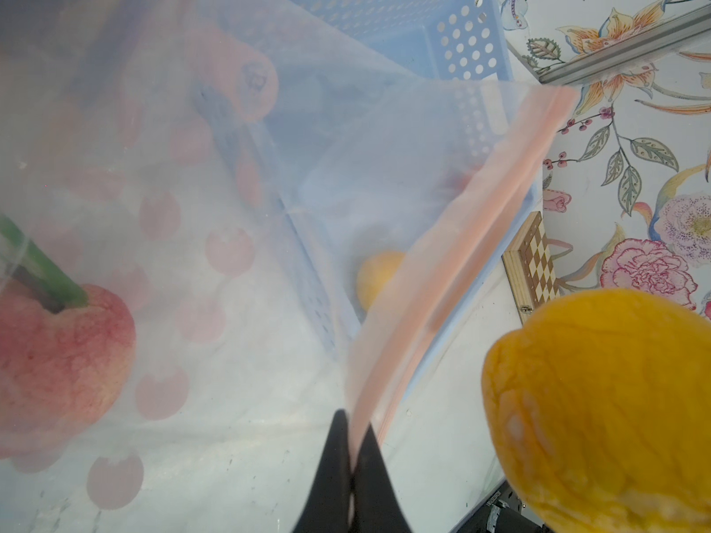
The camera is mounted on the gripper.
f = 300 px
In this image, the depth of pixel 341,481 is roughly 7cm.
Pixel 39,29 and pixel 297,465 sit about 31cm from each other.
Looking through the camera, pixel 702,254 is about 53cm away.
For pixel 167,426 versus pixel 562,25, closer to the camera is pixel 167,426.
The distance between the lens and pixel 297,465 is 25cm.
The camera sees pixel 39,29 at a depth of 15cm.
